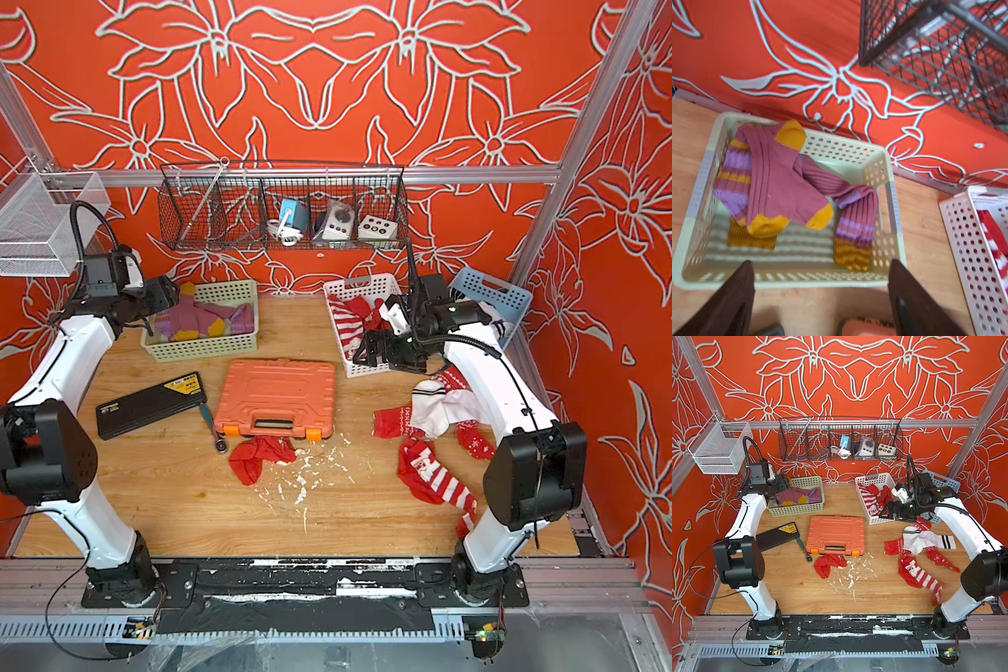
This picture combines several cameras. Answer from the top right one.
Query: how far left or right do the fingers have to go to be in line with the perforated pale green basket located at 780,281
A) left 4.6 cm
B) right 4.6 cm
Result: A)
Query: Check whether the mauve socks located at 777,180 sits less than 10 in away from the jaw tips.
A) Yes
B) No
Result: A)
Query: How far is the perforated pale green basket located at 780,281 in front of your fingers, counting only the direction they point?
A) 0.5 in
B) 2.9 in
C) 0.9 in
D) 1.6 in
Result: B)
